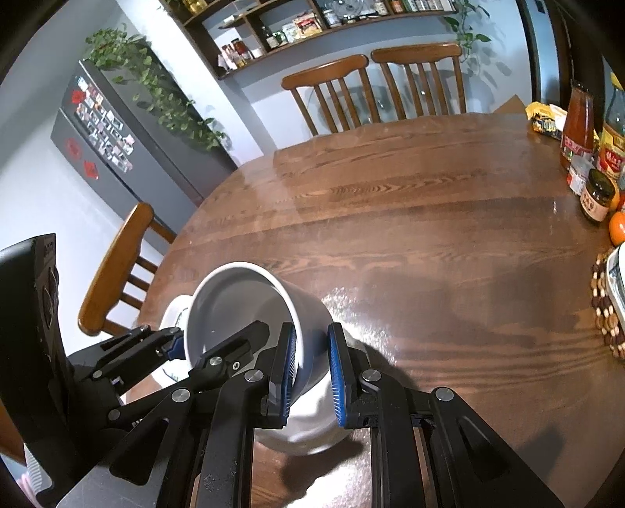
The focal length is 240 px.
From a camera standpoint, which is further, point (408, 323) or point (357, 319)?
point (357, 319)

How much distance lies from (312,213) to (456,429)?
1.284 feet

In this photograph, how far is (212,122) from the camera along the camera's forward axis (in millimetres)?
1180

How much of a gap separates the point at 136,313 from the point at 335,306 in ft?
6.22

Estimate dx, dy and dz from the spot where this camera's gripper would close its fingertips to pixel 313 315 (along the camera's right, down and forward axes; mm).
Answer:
(0, -13, -12)

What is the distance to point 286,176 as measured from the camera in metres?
0.53

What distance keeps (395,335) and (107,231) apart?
2027 mm

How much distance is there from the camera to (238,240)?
45.9cm

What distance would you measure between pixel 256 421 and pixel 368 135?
1.919 feet

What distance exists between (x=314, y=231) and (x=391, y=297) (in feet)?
0.56

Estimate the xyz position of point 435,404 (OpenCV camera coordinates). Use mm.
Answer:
(41, 45, 62)

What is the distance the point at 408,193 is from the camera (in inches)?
13.75

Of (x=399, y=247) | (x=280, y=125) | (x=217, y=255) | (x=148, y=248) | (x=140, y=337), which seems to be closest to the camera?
(x=140, y=337)

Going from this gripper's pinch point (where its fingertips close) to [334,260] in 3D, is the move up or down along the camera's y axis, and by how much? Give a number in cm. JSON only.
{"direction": "up", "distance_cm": 4.7}

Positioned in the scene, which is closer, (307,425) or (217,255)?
(307,425)

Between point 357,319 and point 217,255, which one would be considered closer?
point 357,319

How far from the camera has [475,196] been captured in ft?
0.95

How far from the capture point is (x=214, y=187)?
136.1cm

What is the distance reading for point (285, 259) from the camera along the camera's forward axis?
1.228 ft

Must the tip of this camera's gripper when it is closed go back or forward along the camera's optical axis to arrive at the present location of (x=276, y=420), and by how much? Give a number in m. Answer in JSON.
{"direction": "back", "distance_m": 0.064}

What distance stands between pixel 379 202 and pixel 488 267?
0.20 m

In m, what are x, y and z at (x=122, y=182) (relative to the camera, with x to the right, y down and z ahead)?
(-1.185, -0.539, 1.105)

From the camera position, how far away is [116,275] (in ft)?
1.72

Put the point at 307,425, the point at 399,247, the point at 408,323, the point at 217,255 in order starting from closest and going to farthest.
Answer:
1. the point at 307,425
2. the point at 408,323
3. the point at 399,247
4. the point at 217,255

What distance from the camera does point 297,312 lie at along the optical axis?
4.12 inches

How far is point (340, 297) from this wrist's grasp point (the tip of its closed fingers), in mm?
173

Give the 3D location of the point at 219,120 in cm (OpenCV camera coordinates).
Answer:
(-54.5, -88.3, 117.7)
